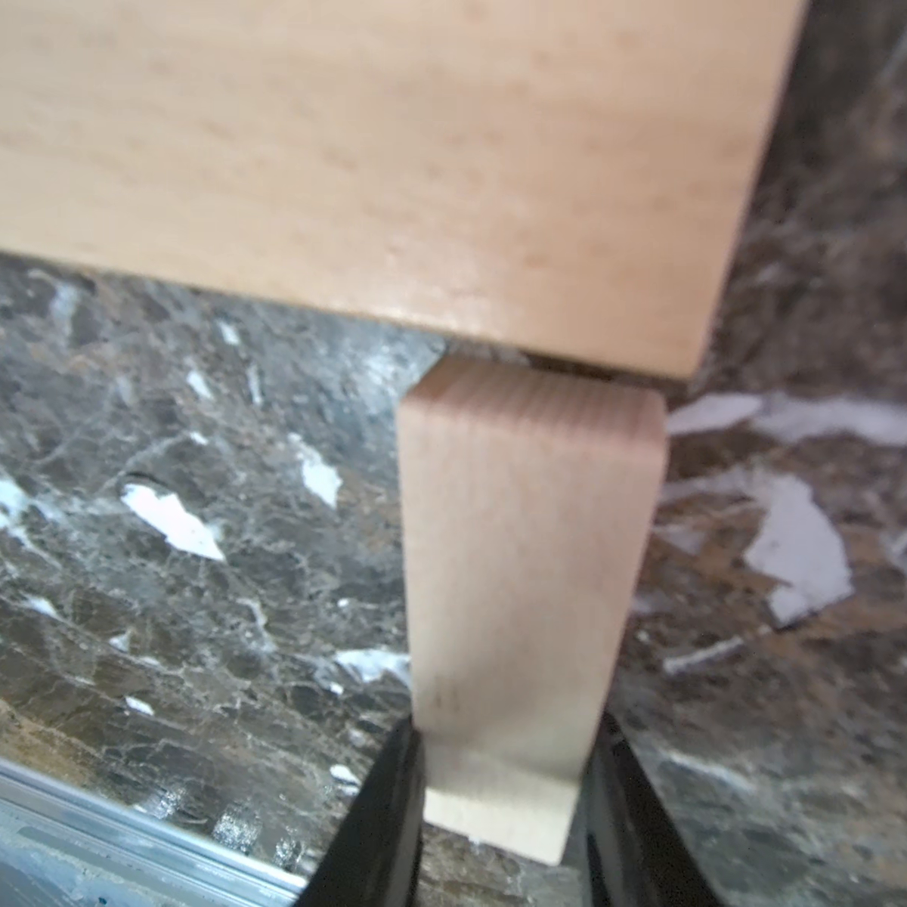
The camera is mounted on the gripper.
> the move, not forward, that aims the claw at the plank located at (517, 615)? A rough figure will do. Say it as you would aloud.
Right: two millimetres / up: forty-one millimetres.
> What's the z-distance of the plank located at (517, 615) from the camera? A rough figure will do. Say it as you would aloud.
Sixty-six millimetres.
